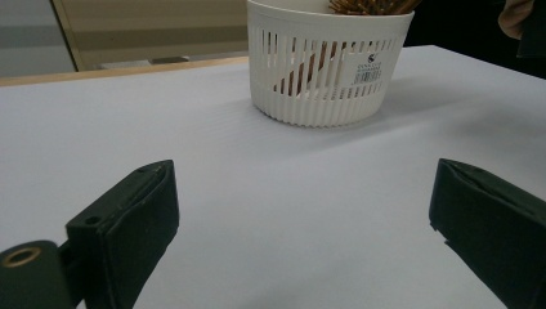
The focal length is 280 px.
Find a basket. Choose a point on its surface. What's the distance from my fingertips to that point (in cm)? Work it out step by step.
Where the fingertips would meet: at (297, 173), depth ≈ 11.4 cm
Basket: at (323, 54), depth ≈ 22.8 cm
Forward = object depth - fingertip depth = 22.8 - 11.4 = 11.4 cm
Right of the fingertips ≈ 3.2 cm
Down from the fingertips ≈ -8.9 cm
Distance = sqrt(forward^2 + right^2 + down^2) = sqrt(11.4^2 + 3.2^2 + (-8.9)^2) = 14.8 cm
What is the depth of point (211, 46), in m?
1.436
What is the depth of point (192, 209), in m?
0.181
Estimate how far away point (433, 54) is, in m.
0.525
